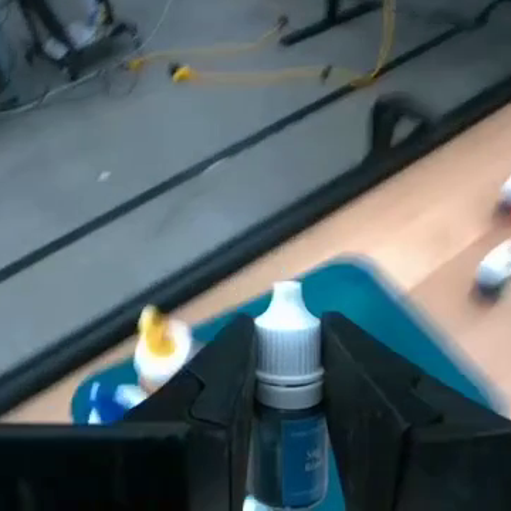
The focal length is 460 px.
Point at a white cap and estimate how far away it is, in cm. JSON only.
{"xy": [288, 361], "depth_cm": 9.5}
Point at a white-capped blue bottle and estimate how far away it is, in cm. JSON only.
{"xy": [288, 459], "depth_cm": 9.6}
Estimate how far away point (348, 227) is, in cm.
38.9
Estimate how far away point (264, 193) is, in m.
1.78
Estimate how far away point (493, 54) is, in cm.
228.6
